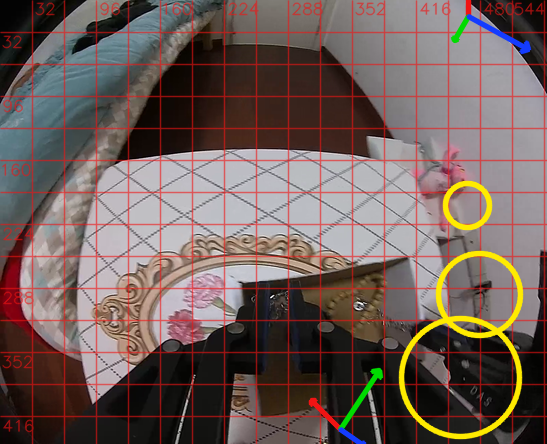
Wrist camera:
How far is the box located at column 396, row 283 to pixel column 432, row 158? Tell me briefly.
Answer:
74.2 cm or so.
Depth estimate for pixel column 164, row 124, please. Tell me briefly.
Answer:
Maybe 86.1 cm.
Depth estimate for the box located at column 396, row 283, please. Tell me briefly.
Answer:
Maybe 20.7 cm.
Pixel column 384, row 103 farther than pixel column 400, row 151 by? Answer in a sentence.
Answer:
Depth difference is 23.4 cm.
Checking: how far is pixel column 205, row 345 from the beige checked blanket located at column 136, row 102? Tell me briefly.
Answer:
Best guess: 55.8 cm.
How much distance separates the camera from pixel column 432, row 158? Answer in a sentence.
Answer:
Pixel column 432, row 158 sits about 63.1 cm away.
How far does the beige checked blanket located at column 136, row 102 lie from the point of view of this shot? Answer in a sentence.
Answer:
I'd estimate 35.3 cm.
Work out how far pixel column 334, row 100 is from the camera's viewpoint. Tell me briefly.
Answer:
Approximately 111.6 cm.
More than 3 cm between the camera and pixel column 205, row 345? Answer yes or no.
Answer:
yes
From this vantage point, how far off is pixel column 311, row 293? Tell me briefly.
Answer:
Around 23.1 cm.
